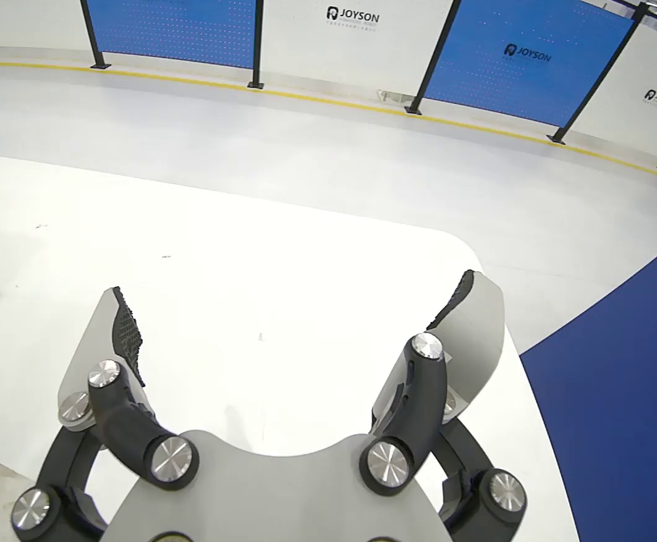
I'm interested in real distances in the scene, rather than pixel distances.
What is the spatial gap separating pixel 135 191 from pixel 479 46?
117.25 inches

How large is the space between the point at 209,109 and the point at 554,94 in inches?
116.98

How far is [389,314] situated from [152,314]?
0.273 meters

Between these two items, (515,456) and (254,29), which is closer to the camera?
(515,456)

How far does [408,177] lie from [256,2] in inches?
70.06

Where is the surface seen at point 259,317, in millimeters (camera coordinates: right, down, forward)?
(-82, 55, 329)

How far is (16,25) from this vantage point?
1910 millimetres

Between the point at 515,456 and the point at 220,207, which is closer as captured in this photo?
the point at 515,456

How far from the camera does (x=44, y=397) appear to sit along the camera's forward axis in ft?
0.743

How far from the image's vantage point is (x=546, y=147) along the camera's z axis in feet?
9.160

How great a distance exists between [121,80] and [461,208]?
2723mm

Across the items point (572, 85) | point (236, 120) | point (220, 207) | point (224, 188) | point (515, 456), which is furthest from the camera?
point (572, 85)

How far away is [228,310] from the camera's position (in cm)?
32.5

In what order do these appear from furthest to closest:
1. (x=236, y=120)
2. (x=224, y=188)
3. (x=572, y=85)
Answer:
(x=572, y=85), (x=236, y=120), (x=224, y=188)

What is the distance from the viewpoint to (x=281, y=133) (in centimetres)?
197.7

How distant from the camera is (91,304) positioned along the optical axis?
0.287 m

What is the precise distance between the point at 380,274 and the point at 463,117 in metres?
2.983

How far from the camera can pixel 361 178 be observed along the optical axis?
180.4 cm

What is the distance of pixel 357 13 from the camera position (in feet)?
7.091

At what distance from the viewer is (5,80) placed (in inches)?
71.50

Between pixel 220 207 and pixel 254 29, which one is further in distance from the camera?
pixel 254 29

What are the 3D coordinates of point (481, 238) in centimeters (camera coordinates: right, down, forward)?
(80.4, -16.7, 167.5)

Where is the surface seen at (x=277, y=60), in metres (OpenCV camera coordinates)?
(-0.444, -1.749, 2.363)
